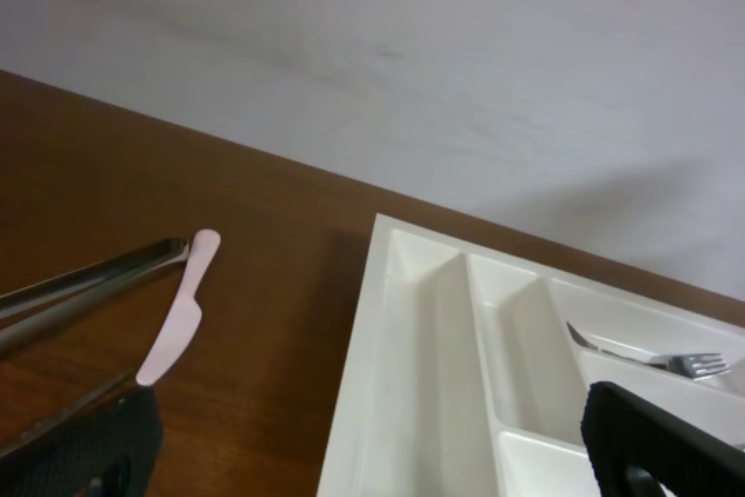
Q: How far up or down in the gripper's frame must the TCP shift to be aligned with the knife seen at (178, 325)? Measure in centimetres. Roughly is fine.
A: It's 12 centimetres down in the gripper's frame.
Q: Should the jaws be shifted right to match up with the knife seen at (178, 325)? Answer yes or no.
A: no
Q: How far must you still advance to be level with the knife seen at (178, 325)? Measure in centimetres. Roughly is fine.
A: Still 19 centimetres.
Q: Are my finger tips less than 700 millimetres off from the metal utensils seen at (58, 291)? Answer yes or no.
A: yes
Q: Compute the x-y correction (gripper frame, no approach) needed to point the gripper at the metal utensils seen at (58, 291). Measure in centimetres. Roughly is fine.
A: You'd move 22 centimetres left and 9 centimetres down.
